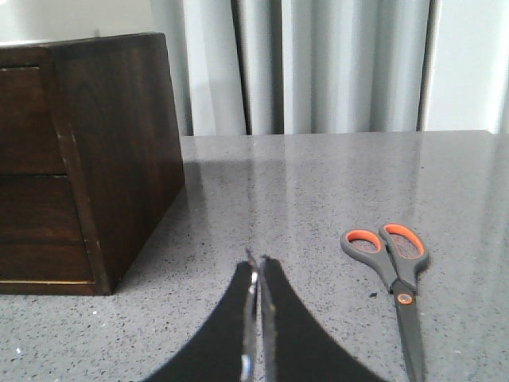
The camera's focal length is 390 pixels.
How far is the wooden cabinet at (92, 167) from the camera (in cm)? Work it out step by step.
Real size ≈ 21.2 cm
Edge pixels: (92, 38), (92, 294)
Size in pixels = 294 − 38 = 256 px
Depth = focal length × real size ÷ size in pixels = 390 × 21.2 ÷ 256 = 32.3 cm
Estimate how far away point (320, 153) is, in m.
0.655
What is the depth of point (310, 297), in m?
0.325
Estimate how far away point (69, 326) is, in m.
0.307
